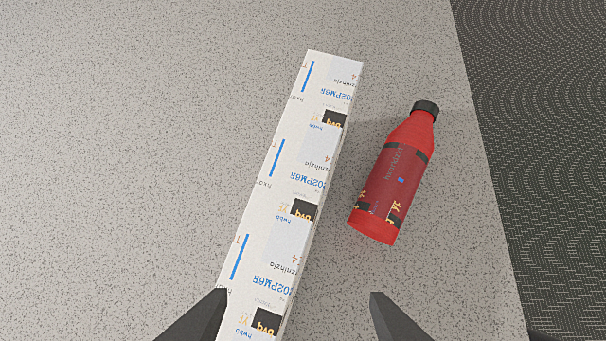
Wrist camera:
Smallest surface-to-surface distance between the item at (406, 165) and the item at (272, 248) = 1.2 inches
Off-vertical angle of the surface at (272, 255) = 90 degrees
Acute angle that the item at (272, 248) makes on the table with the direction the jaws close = 73 degrees
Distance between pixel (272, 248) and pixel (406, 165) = 6.7 inches
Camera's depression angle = 73 degrees
